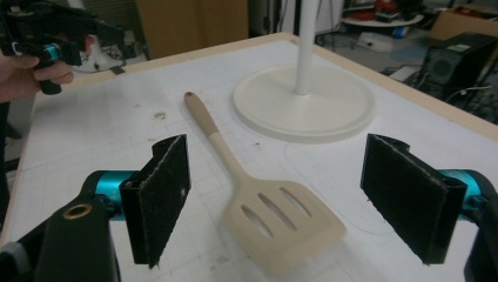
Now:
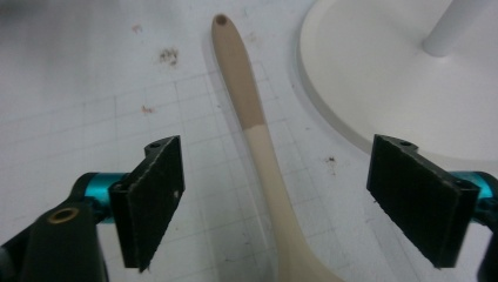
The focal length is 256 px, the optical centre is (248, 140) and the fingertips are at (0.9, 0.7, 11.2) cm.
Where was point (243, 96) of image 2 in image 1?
[206, 122]
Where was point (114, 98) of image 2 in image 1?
[130, 137]
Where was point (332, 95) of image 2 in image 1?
[253, 116]
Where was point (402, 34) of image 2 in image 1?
[284, 89]
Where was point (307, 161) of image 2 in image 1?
[244, 146]
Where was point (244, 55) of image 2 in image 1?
[204, 106]
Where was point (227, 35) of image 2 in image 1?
[193, 100]
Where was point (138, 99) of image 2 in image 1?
[144, 136]
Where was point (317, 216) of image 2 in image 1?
[253, 166]
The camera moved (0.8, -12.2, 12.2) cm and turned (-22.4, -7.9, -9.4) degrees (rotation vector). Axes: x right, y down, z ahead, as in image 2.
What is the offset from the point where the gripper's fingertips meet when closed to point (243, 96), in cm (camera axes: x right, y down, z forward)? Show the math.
Match in image 1: (206, 122)
Lens distortion: small
With the camera's turn undone = (206, 122) rotated by (22.4, 7.9, 9.4) degrees = (252, 9)
Disparity in y = 9 - 96 = -87 px
Pixels from centre = 9 - 140 = -131 px
Depth = (focal length · move down - pixels from centre · move ahead) / disparity = (256 · (-12.2) - (-131) · 12.2) / (-87) = (-3123.2 - (-1598.2)) / (-87) = -1525 / (-87) = 17.5 cm
Right of the camera = (x - centre x) · depth / focal length = (243 - 248) · 17.5 / 256 = -0.3 cm
Down from the camera = (y - centre y) · depth / focal length = (96 - 140) · 17.5 / 256 = -3.0 cm
From the fingertips = (right, down, depth) - fingertips = (-0.3, -3.0, 17.5) - (0.9, 0.7, 11.2) = (-1.2, -3.7, 6.3) cm
Would the fingertips close on that exact spot? no
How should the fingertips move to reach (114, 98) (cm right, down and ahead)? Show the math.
Match in image 1: (130, 137)
Lens distortion: small
With the camera's turn undone = (130, 137) rotated by (22.4, 7.9, 9.4) degrees = (172, 16)
Disparity in y = 16 - 98 = -82 px
Pixels from centre = 16 - 140 = -124 px
Depth = (focal length · move down - pixels from centre · move ahead) / disparity = (256 · (-12.2) - (-124) · 12.2) / (-82) = (-3123.2 - (-1512.8)) / (-82) = -1610.4 / (-82) = 19.6 cm
Right of the camera = (x - centre x) · depth / focal length = (114 - 248) · 19.6 / 256 = -10.3 cm
Down from the camera = (y - centre y) · depth / focal length = (98 - 140) · 19.6 / 256 = -3.2 cm
From the fingertips = (right, down, depth) - fingertips = (-10.3, -3.2, 19.6) - (0.9, 0.7, 11.2) = (-11.2, -3.9, 8.4) cm
Would the fingertips close on that exact spot? no
